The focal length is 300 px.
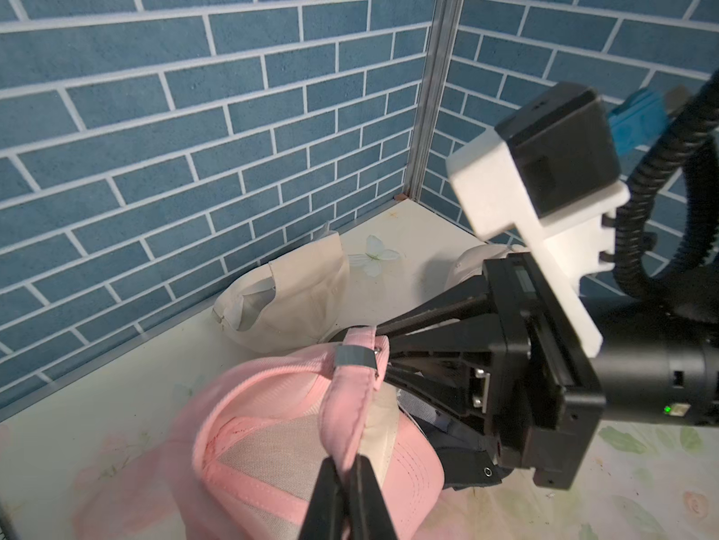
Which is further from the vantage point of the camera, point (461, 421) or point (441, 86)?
point (441, 86)

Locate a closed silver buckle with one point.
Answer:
(354, 358)

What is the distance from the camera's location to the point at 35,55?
0.826ft

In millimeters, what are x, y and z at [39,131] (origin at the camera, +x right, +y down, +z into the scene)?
(-295, -120, 271)

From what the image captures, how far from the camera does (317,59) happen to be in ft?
1.489

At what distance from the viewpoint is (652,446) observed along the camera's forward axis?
38.4 centimetres

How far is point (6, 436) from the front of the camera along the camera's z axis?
325 mm

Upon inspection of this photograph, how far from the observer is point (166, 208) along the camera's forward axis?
39.1cm

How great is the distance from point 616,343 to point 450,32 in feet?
1.986

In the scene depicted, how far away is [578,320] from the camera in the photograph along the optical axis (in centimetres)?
12.7

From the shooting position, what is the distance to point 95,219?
1.102 feet

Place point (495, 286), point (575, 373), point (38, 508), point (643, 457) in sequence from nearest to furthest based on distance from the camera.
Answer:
point (575, 373) < point (495, 286) < point (38, 508) < point (643, 457)

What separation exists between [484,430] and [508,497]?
0.255 m

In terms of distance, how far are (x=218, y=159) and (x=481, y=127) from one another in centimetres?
48.1

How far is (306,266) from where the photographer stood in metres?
0.387

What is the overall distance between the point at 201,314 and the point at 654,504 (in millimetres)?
624

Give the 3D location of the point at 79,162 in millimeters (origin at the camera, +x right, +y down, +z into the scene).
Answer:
(-289, -104, 302)

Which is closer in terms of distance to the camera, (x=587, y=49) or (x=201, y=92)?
(x=201, y=92)
